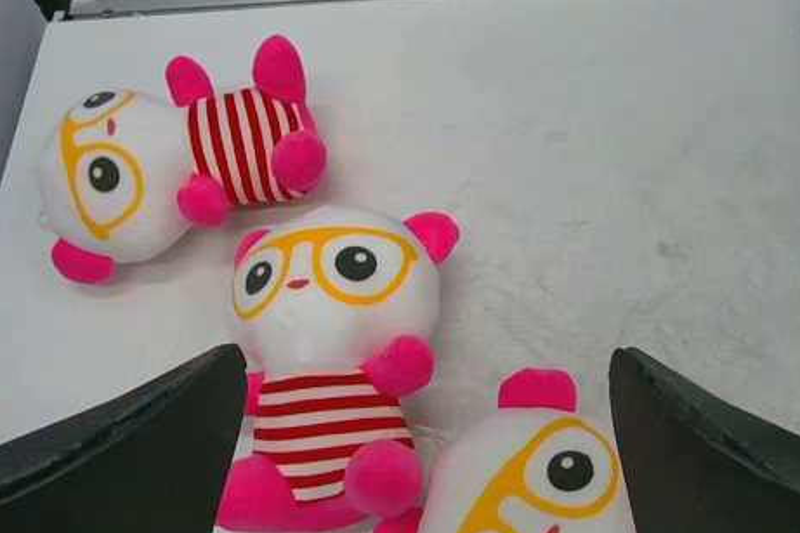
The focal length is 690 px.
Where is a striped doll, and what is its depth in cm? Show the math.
Location: (335, 304)
Opposite edges: (323, 531), (347, 209)
Apparent size = sqrt((347 - 323)^2 + (531 - 209)^2) = 323 px
Physical size ≈ 17.4 cm
Depth = focal length * physical size / apparent size = 690 * 17.4 / 323 = 37.2 cm
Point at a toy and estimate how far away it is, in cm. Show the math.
Location: (137, 169)
Opposite edges: (42, 211), (305, 97)
Apparent size = sqrt((305 - 42)^2 + (211 - 97)^2) = 287 px
Physical size ≈ 18.1 cm
Depth = focal length * physical size / apparent size = 690 * 18.1 / 287 = 43.5 cm
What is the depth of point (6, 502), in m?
0.070
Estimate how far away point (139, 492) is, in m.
0.099
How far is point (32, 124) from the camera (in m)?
0.524
